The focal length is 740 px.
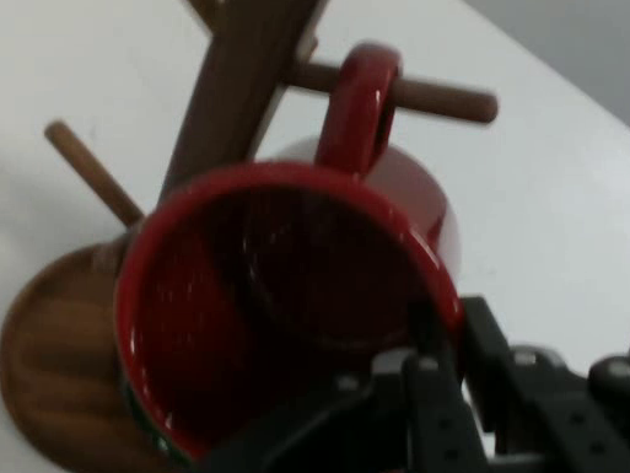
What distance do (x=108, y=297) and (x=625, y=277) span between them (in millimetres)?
396

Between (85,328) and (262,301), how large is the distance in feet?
0.55

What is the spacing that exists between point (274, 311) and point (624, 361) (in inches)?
5.71

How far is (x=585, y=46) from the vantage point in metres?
1.07

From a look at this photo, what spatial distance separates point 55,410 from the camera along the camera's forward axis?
38.2 cm

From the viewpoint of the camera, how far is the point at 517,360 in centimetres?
15.3

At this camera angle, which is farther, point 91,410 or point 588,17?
point 588,17

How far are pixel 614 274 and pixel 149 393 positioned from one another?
0.46 meters

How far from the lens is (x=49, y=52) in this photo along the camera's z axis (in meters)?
0.50

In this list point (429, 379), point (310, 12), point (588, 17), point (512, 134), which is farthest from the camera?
point (588, 17)

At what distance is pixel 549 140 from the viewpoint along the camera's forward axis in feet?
2.06

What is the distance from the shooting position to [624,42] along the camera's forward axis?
41.21 inches

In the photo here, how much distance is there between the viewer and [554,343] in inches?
20.71

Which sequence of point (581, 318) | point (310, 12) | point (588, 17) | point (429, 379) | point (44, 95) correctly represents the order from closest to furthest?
point (429, 379), point (310, 12), point (44, 95), point (581, 318), point (588, 17)

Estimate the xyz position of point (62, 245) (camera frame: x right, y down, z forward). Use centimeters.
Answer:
(-14.8, 0.5, 44.0)

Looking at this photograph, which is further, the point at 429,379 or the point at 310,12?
the point at 310,12

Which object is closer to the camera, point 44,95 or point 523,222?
point 44,95

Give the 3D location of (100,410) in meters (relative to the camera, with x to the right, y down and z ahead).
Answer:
(-0.110, 0.090, 0.385)

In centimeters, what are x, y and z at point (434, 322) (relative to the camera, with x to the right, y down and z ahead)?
(2.9, 2.1, 17.8)

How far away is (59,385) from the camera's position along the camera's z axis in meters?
0.39

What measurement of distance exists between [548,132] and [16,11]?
0.42 metres

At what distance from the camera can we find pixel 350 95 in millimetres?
196

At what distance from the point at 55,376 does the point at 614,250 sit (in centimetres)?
42.9
